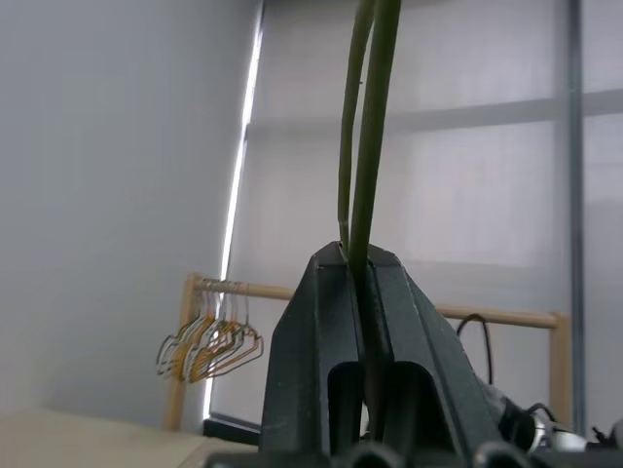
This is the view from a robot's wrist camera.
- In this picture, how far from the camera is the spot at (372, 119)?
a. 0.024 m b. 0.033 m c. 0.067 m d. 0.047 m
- c.
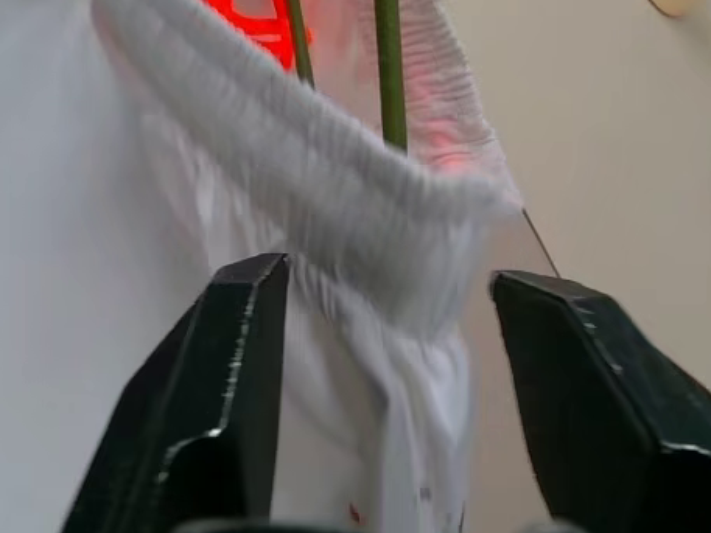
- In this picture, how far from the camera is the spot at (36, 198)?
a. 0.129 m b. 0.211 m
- b.
